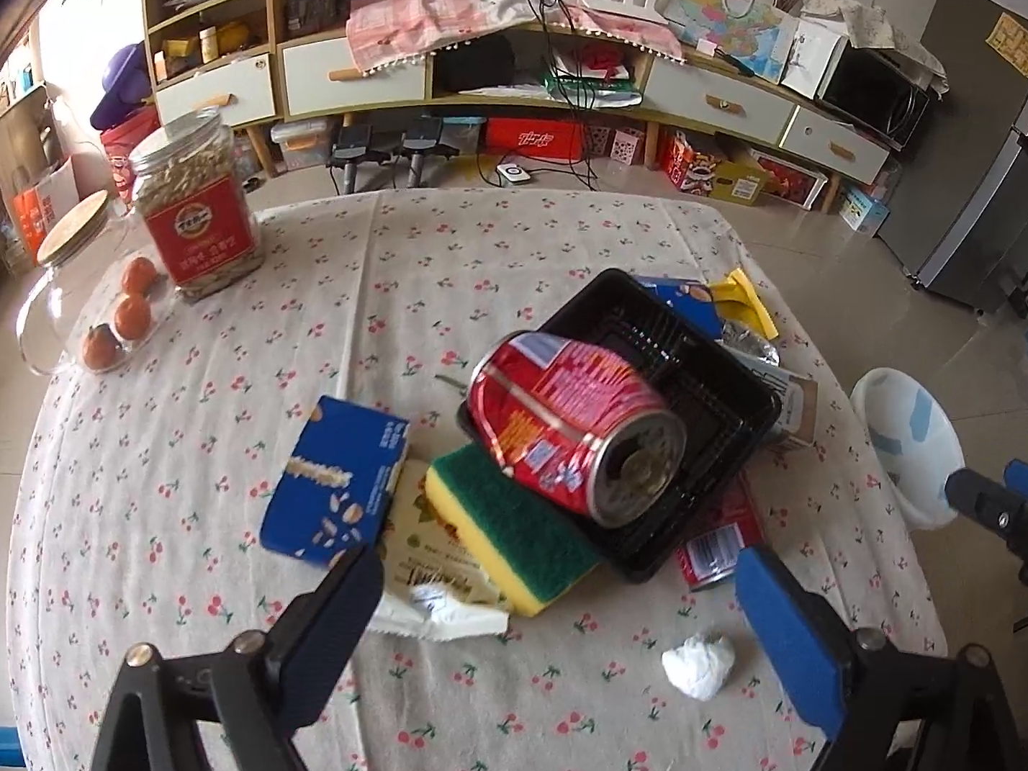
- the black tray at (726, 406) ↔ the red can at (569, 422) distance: 10 centimeters
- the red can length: 9 centimeters
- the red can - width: 6 centimeters
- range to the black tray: 22 centimeters
